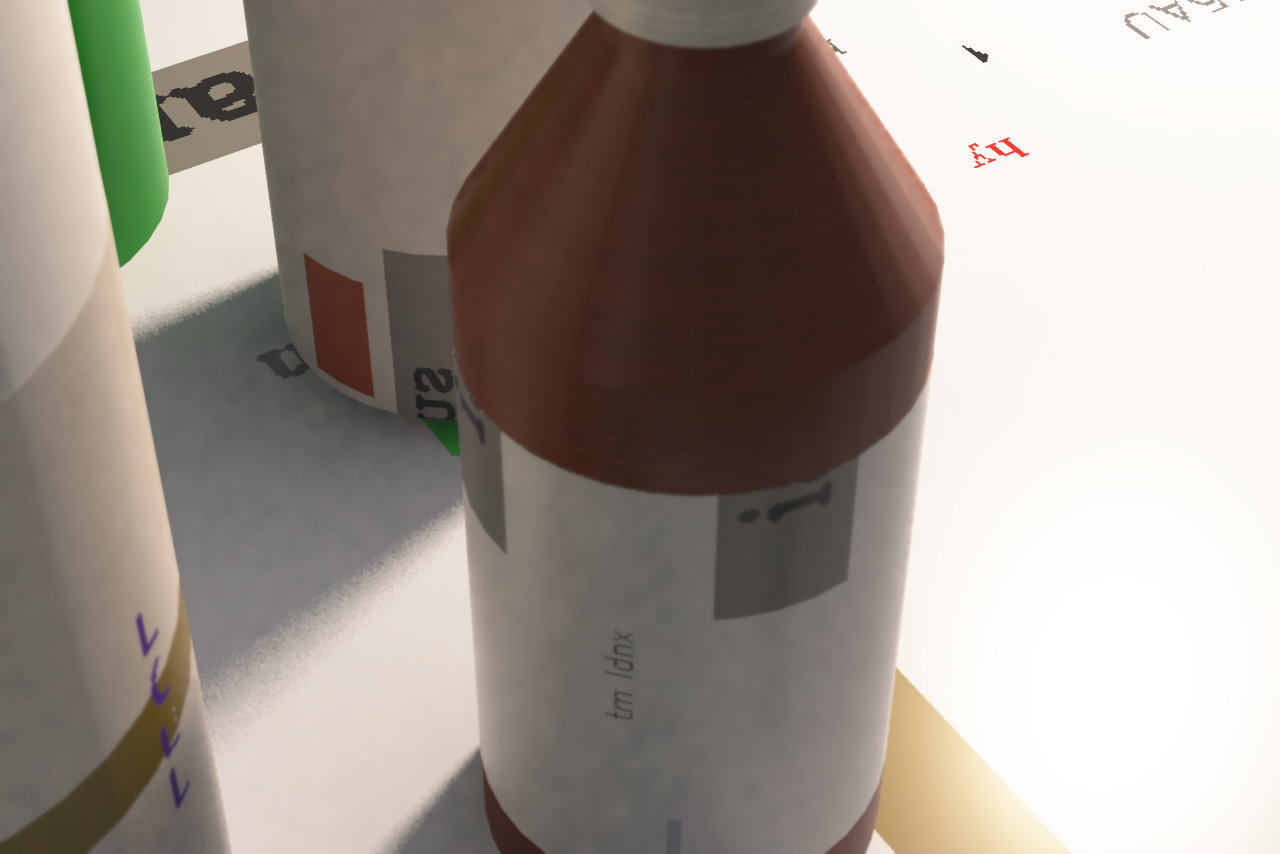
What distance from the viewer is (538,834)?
14.40 inches

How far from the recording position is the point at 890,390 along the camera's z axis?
0.304 m

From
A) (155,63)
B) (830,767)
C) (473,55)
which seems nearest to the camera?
(830,767)

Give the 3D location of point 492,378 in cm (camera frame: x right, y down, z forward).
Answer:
(-1.9, -0.6, 30.5)

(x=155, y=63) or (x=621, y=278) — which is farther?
(x=155, y=63)

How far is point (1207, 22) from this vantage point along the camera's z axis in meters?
0.568

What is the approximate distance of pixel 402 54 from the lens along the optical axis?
39.6cm

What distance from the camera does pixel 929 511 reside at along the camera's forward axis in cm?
44.4

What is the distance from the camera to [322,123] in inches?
16.26

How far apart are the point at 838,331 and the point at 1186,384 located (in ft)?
0.652

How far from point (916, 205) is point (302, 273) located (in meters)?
0.173

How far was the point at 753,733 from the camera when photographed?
33.6 cm

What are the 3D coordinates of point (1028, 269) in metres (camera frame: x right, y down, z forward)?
(0.084, -0.034, 0.498)

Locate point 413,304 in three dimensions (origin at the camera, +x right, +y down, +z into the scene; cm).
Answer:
(-4.3, -2.3, 43.4)

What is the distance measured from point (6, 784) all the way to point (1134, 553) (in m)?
0.239

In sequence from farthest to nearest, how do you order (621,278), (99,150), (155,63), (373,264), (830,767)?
(155,63)
(99,150)
(373,264)
(830,767)
(621,278)

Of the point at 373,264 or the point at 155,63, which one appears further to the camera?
the point at 155,63

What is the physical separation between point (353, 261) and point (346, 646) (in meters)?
0.072

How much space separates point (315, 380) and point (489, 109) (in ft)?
0.296

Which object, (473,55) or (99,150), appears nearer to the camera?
(473,55)

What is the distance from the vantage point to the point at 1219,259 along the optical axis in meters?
0.501

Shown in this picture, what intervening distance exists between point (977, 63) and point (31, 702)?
34.9cm

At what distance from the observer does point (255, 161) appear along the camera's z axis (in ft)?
1.723
